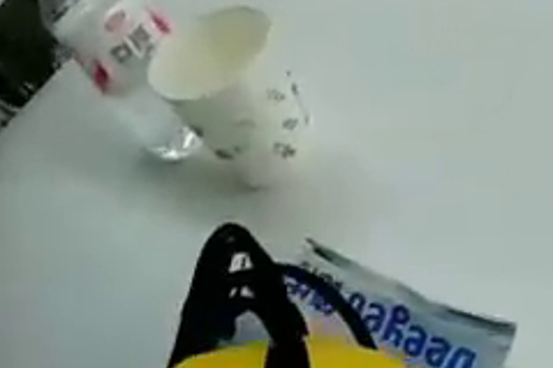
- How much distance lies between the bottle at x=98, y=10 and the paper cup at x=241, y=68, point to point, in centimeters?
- Around 9.3 centimeters.
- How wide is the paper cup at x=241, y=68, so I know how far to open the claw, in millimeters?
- Around 50 millimeters.
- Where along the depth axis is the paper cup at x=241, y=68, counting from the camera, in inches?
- Around 8.2 inches.
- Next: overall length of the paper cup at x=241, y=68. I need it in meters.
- Around 0.094 meters.
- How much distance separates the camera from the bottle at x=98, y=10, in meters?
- Around 0.243 meters.
